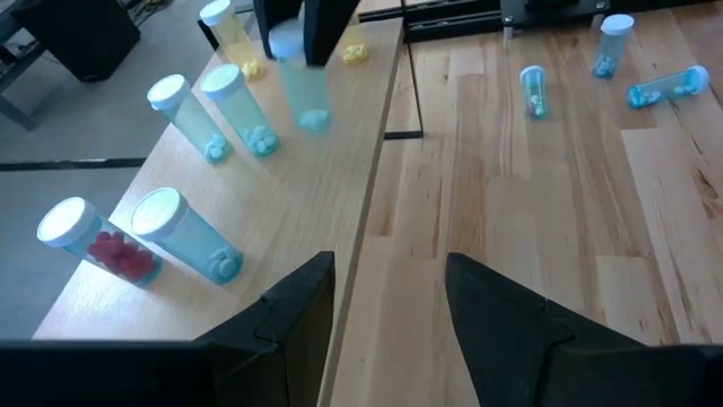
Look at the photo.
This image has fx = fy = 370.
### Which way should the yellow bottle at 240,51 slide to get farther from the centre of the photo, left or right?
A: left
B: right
A: left

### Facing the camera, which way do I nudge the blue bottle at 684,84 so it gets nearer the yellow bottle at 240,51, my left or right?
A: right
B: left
A: right

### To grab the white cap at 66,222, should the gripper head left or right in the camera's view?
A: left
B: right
A: left

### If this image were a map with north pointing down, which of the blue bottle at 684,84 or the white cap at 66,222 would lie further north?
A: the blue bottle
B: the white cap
B: the white cap

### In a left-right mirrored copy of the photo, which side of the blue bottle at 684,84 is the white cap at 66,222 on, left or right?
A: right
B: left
A: right

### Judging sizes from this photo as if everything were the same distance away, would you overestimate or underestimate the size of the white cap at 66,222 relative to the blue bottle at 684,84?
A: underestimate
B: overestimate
B: overestimate

